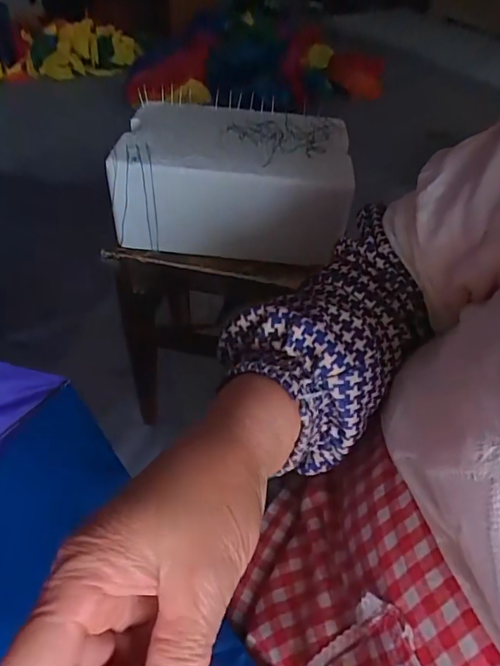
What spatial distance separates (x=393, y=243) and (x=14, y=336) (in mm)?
970

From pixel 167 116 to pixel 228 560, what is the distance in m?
0.60

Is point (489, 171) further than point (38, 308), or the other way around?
point (38, 308)

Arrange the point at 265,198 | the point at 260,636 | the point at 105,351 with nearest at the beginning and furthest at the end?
1. the point at 260,636
2. the point at 265,198
3. the point at 105,351

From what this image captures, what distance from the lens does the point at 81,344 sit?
109.2 centimetres

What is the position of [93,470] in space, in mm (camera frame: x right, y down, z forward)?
(-109, 96, 328)

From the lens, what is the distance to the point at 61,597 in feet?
0.55

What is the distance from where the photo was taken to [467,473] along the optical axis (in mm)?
174

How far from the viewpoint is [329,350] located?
0.25 m

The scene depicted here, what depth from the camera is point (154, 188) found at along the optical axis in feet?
1.85

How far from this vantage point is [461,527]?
0.19m

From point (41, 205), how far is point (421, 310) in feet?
4.62

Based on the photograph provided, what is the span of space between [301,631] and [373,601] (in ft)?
0.22

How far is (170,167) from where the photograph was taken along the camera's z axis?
0.55 meters

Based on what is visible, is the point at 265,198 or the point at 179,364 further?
the point at 179,364

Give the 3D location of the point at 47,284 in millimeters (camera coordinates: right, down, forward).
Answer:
(-623, -151, 1447)

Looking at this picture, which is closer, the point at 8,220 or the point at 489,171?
the point at 489,171

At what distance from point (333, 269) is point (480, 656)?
0.712ft

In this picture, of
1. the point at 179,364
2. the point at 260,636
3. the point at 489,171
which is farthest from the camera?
the point at 179,364

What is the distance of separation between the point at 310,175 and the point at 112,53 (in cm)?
210.4

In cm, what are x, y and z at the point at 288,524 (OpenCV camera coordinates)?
(2.7, 13.3, 32.5)

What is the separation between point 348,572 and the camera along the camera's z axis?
26.1 centimetres

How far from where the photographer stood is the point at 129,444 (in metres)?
0.90
